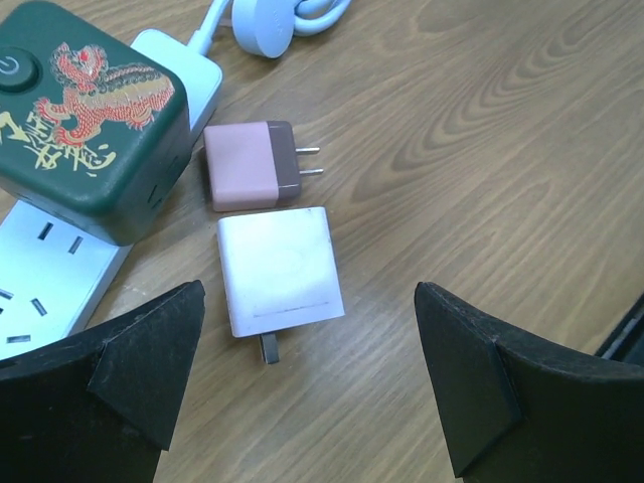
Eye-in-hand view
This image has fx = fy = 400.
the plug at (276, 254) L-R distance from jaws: Left: 0.7 in
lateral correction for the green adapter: Left
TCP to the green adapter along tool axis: 0.9 in
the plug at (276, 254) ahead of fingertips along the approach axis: 1.3 in
